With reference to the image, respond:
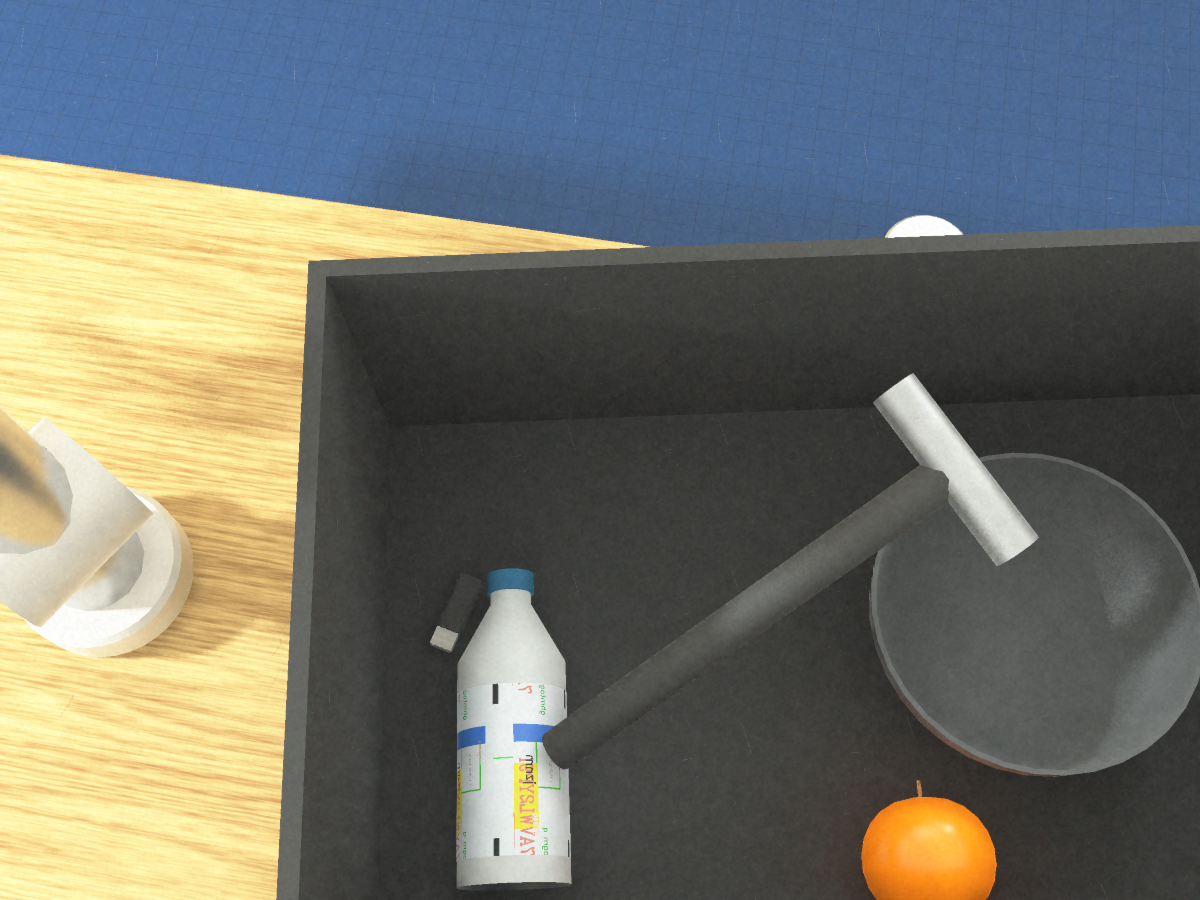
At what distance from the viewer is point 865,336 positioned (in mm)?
835

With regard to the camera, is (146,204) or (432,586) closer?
(432,586)

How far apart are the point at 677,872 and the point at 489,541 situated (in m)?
0.25

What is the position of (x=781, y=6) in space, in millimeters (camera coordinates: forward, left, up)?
(1823, -249, 608)

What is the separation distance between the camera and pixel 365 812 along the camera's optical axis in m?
0.79

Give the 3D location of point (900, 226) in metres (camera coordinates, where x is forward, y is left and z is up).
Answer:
(0.856, -0.193, 0.144)

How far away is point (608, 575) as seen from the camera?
899mm

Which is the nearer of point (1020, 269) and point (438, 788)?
point (1020, 269)

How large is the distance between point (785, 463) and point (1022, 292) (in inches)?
8.30

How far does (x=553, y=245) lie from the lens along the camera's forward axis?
997 millimetres

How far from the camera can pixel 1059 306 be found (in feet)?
2.65

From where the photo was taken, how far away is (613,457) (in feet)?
3.05

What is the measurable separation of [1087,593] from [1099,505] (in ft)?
0.21

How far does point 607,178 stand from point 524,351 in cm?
93.6

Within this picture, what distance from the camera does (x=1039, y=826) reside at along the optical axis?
83.4 cm

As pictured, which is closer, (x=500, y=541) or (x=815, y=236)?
(x=500, y=541)

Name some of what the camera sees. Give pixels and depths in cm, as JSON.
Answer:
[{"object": "hammer", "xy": [815, 567], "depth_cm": 73.4}, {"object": "bottle", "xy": [510, 748], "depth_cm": 79.0}]

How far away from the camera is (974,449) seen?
0.93 meters
